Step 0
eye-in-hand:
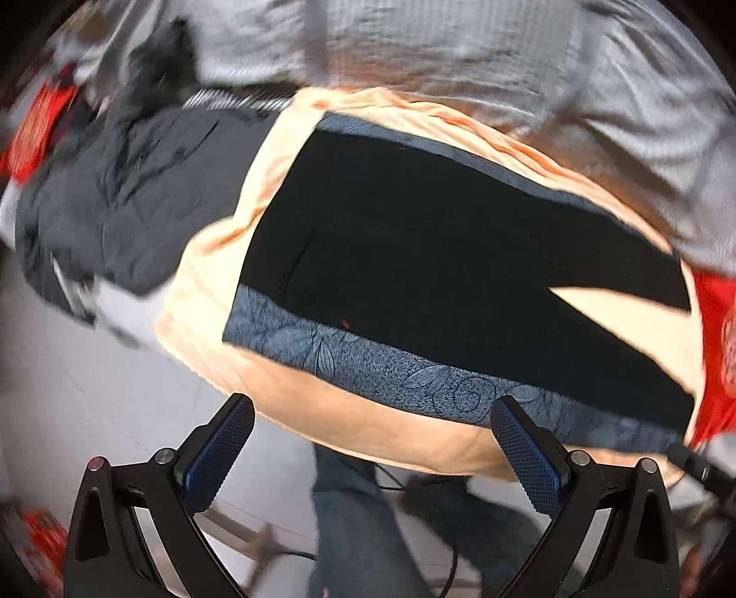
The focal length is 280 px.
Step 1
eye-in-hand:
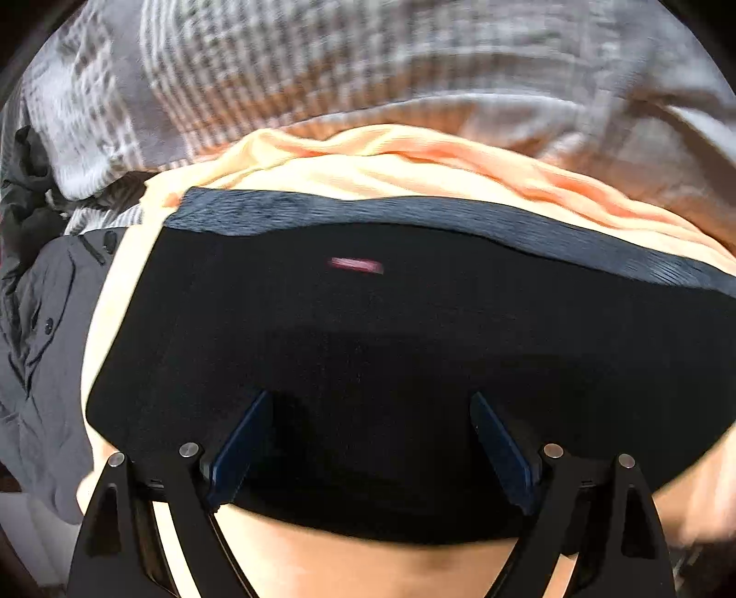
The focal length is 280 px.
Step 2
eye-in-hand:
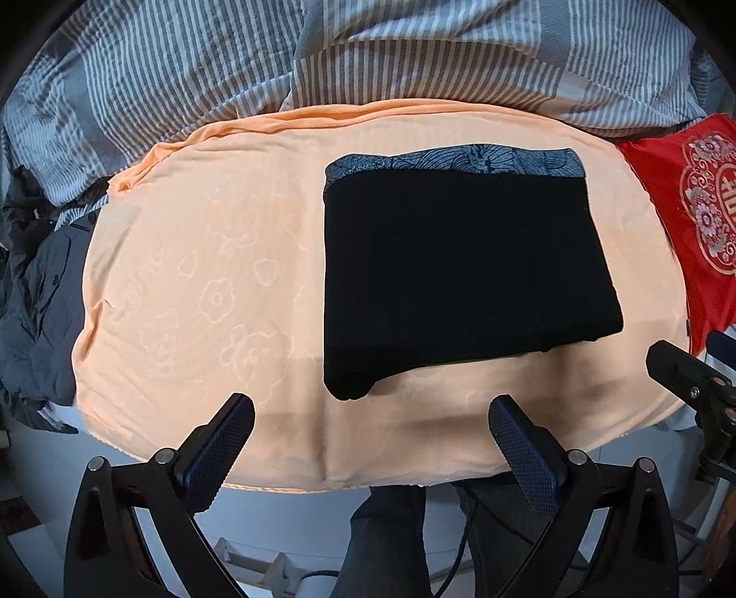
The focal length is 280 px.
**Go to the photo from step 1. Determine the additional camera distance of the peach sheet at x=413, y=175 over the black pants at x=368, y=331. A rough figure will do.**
by 4 cm

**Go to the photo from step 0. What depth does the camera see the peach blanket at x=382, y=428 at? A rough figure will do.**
Close to 32 cm.

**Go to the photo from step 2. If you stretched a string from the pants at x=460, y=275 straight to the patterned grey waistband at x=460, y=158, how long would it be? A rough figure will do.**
Roughly 11 cm.

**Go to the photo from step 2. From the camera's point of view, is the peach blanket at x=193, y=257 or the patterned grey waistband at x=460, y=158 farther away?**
Looks like the peach blanket.

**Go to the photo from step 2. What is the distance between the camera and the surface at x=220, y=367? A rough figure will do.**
About 27 cm.

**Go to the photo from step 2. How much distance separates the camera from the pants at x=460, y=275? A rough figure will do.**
Roughly 21 cm from the viewpoint.

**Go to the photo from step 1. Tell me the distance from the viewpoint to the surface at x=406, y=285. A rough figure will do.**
Looks like 14 cm.

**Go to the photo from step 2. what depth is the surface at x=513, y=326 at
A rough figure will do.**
Depth: 20 cm.

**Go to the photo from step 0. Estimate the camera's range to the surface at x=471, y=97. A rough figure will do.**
Close to 34 cm.

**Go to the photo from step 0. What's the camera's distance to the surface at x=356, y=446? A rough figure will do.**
33 cm from the camera.

